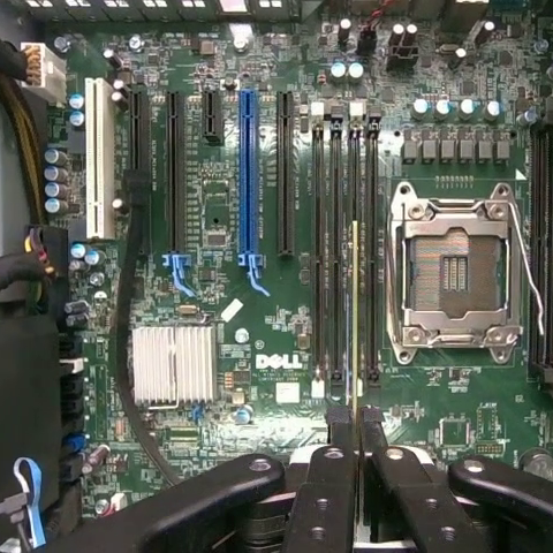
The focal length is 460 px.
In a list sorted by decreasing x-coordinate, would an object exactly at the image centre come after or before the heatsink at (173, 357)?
before

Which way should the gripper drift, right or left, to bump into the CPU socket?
right

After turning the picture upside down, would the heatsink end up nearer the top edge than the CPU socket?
yes

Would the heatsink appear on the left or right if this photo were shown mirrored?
right

